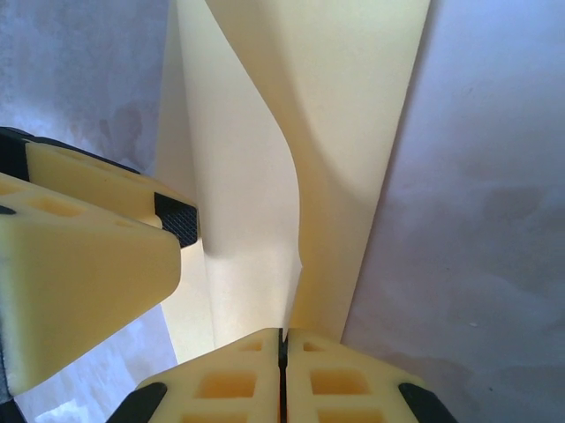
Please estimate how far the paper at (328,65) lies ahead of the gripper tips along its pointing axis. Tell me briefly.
About 28 millimeters, forward only.
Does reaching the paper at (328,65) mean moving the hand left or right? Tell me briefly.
Right, judging by the image.
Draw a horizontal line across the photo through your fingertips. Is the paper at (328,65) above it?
Yes.
